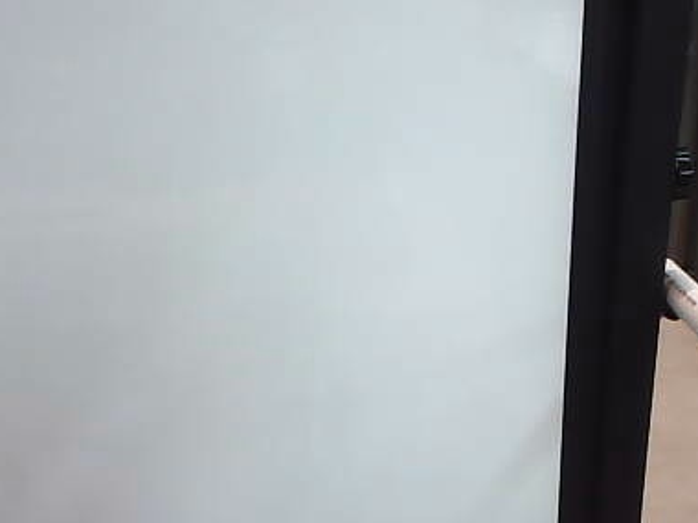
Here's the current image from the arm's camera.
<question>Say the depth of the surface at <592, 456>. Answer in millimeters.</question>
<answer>372 millimeters.</answer>
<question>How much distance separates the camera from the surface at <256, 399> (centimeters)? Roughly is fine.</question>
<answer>37 centimeters.</answer>
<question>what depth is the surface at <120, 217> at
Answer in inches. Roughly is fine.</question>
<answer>13 inches.</answer>
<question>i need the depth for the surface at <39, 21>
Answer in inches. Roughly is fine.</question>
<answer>12 inches.</answer>
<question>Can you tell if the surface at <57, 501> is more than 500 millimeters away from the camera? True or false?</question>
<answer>False.</answer>
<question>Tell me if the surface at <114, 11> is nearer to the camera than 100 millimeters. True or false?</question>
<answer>False.</answer>
